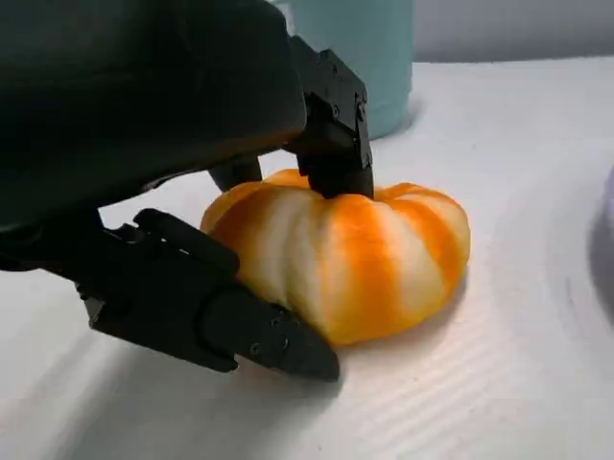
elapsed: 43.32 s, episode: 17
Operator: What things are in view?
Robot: Black gripper, orange-and-white pumpkin, teal container, white surface, part of a pale purple object
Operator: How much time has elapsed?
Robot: 43.32 s
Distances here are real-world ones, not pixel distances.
Operator: The spot at column 442, row 388 to the spot at column 227, row 392, how far?
Robot: around 7.5 centimeters
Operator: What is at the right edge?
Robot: Part of a pale purple object
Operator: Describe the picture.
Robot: A black robotic gripper is closing around a small orange-and-white pumpkin on a white surface, with a teal container behind it.
Operator: Straight-line distance, the spot at column 506, row 179 to the point seen at column 355, row 254?
Robot: around 12.7 centimeters
Operator: Could you check which is nearer to the camera, the spot at column 506, row 179 or the spot at column 227, row 392?
Robot: the spot at column 227, row 392
